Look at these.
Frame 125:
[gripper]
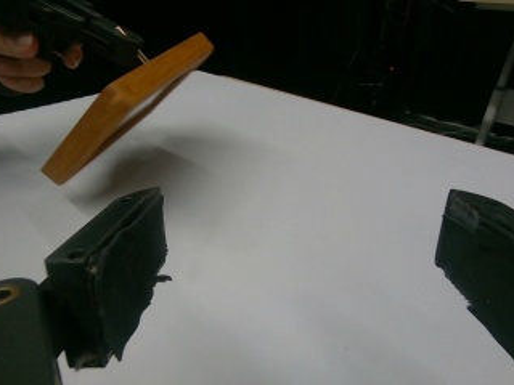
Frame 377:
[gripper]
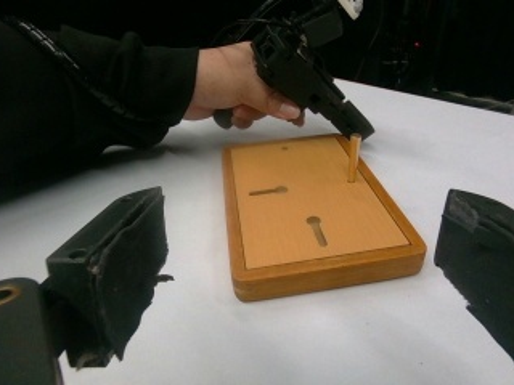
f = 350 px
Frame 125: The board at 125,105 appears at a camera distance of 23.5 centimetres.
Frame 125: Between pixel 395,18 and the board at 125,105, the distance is 214.7 centimetres.
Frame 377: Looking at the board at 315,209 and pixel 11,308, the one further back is the board at 315,209.
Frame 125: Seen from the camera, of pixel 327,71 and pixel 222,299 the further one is pixel 327,71.
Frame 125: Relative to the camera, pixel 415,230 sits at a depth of 29.3 centimetres.
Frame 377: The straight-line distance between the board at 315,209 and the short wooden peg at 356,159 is 5.9 centimetres.
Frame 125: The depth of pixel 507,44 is 140.7 centimetres.
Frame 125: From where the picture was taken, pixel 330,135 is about 46.1 centimetres away.
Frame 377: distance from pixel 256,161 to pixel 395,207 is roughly 12.8 centimetres
